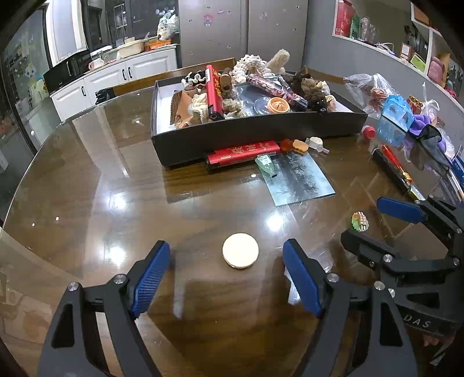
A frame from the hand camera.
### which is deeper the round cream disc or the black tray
The black tray.

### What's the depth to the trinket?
12.7 cm.

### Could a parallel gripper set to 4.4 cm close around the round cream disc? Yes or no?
Yes.

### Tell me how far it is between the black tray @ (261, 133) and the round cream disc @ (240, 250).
12.0 cm.

